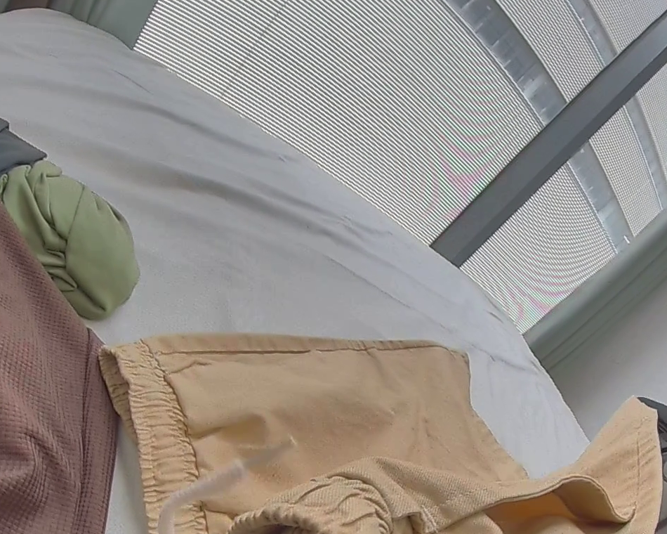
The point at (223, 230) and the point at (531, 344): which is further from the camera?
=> Looks like the point at (531, 344).
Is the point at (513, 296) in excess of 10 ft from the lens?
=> no
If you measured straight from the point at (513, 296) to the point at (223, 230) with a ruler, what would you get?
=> It comes to 5.3 ft.
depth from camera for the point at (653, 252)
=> I'd say 4.7 ft.
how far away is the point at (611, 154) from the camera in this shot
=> It's roughly 4.4 ft from the lens.
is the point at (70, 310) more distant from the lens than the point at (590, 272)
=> no
